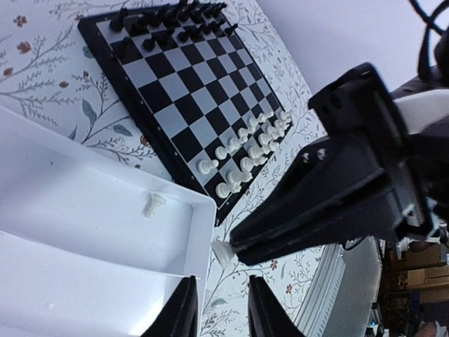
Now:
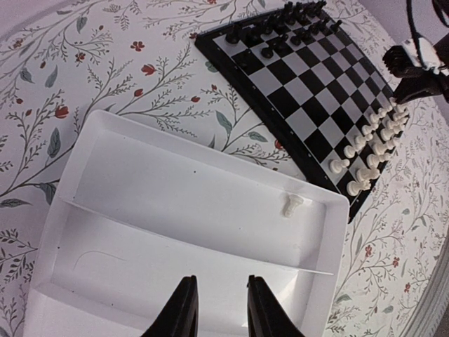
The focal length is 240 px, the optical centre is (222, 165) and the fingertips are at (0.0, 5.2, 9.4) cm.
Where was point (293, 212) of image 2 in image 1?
[155, 212]
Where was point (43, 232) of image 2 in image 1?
out of view
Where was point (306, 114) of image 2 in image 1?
[178, 110]
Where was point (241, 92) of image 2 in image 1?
[113, 82]
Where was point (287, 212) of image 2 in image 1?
[149, 212]
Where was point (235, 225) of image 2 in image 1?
[92, 224]
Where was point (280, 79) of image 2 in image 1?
[156, 73]
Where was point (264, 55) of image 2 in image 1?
[145, 47]
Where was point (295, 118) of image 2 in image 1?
[164, 114]
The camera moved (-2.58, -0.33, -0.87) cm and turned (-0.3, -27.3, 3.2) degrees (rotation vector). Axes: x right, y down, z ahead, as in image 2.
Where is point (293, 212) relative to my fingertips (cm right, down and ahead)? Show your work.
In image 1: (155, 212)
Lens distortion: too large to triangulate
Depth by eye ≈ 24.2 cm
Right of the camera ≈ 7.5 cm
Down from the camera ≈ 5.0 cm
Offset = (right, down, depth) - fingertips = (7.5, 5.0, 24.2) - (0.0, 5.2, 9.4) = (7.5, -0.2, 14.8) cm
Between the fingers? no
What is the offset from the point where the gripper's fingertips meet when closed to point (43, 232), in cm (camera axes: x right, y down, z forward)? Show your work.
In image 1: out of view, so can't triangulate
Depth by eye ≈ 14.3 cm
Right of the camera ≈ -13.7 cm
Down from the camera ≈ 5.1 cm
Offset = (right, down, depth) - fingertips = (-13.7, 5.1, 14.3) - (0.0, 5.2, 9.4) = (-13.7, -0.1, 4.9) cm
Between the fingers? no
